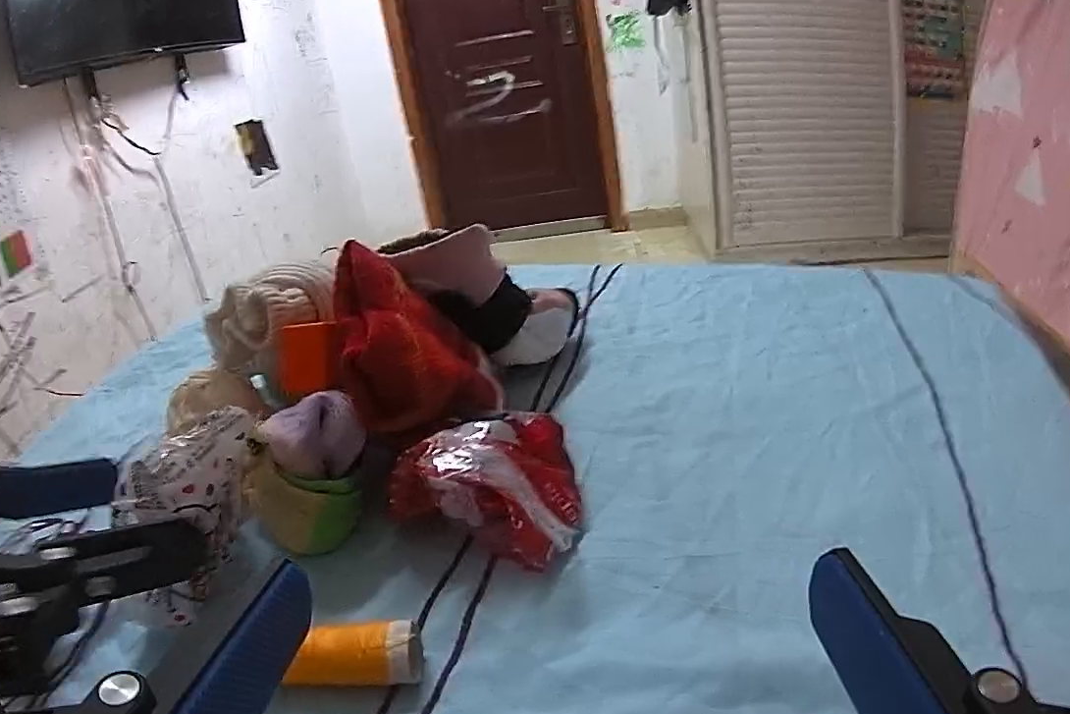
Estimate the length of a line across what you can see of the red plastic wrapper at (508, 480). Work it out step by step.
Actual size ~ 5.8 cm
Endpoints: (413, 445), (585, 509)
Apparent size = sqrt((585 - 413)**2 + (509 - 445)**2) = 184 px
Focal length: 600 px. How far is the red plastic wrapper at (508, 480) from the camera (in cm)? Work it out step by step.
Distance = focal length * actual size / apparent size = 600 * 5.8 / 184 = 18.9 cm
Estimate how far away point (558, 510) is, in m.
0.186
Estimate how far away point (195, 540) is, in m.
0.145
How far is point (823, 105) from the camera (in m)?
1.805
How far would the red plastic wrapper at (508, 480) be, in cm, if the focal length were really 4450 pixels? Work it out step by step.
Distance = focal length * actual size / apparent size = 4450 * 5.8 / 184 = 140.3 cm
